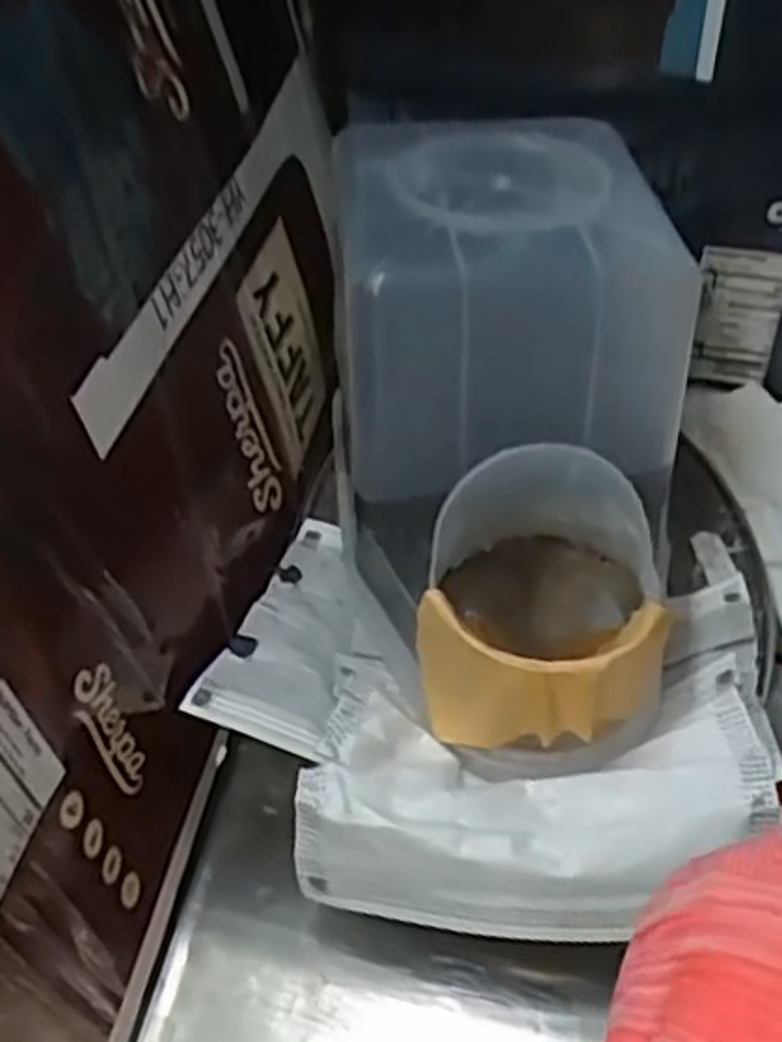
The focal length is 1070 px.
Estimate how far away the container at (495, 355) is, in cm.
46.7
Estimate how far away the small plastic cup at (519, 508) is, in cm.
40.0
